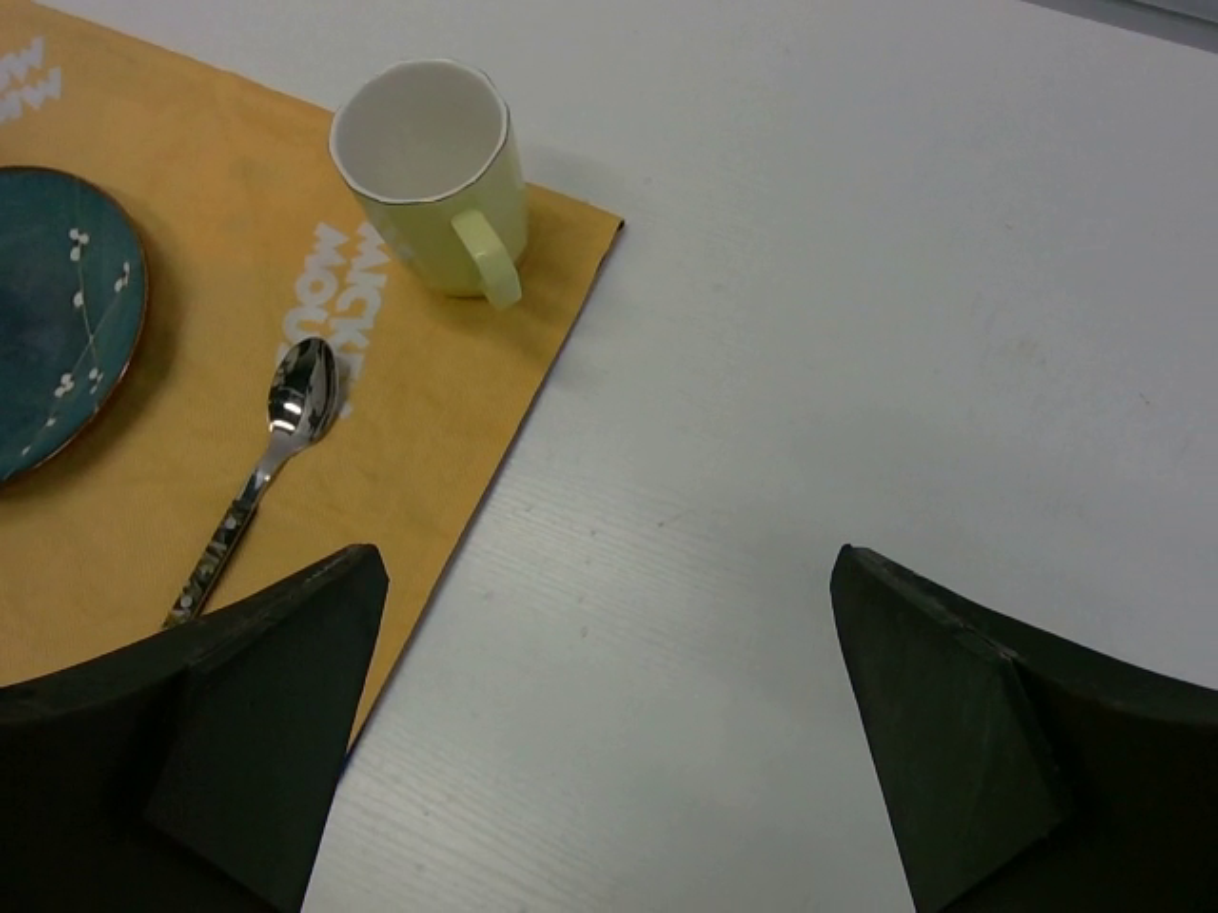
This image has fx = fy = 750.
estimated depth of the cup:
35.3cm
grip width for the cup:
7.7cm
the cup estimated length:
12.4cm
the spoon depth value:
40.9cm
